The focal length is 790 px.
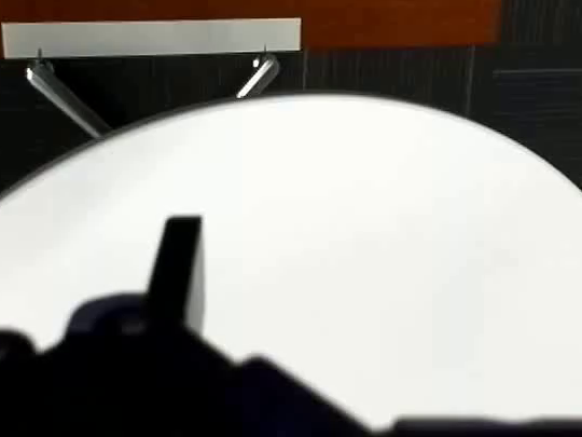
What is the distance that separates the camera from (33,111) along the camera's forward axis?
111.1cm

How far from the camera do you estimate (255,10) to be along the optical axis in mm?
1148

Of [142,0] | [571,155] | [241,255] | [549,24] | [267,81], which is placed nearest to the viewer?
[241,255]

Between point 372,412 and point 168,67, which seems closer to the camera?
point 372,412

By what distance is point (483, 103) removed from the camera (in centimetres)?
130.9

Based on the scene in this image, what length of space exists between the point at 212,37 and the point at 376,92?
280 mm

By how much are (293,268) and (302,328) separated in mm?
44

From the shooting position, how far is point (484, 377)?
57.5 cm

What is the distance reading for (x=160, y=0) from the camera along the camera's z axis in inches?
43.49

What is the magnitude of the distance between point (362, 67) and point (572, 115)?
1.319 ft

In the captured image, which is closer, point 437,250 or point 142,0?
point 437,250

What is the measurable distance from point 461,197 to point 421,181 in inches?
1.27

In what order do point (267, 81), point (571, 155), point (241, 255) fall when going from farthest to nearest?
1. point (571, 155)
2. point (267, 81)
3. point (241, 255)

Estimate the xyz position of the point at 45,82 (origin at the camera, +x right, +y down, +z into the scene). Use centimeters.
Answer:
(-33.8, -18.7, 106.9)

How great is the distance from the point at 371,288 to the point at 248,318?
8.3cm

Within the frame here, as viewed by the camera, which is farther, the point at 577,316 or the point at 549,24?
the point at 549,24

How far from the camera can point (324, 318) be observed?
0.521 metres

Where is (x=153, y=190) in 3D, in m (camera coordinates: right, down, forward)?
(-0.080, -0.016, 0.456)

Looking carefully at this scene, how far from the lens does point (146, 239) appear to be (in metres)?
0.466

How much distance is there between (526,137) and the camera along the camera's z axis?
53.36 inches

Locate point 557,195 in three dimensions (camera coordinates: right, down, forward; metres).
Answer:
(0.180, -0.016, 0.541)

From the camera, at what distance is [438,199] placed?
1.686ft

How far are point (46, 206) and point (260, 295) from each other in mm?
143
